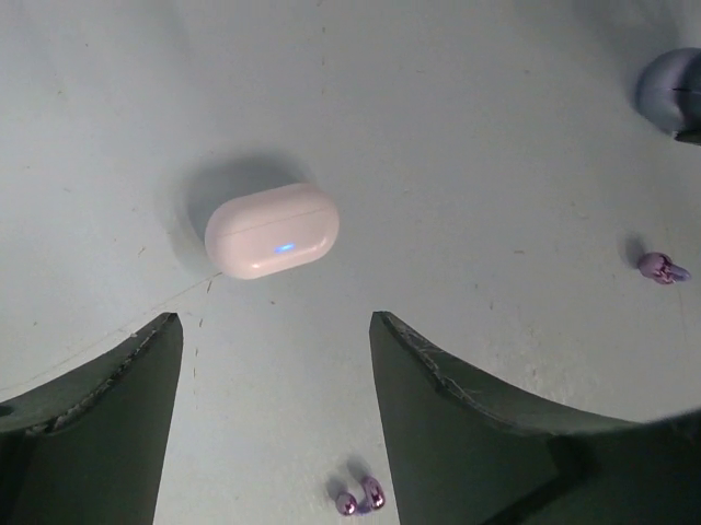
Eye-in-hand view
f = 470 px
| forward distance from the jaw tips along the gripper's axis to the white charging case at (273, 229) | 0.073 meters |
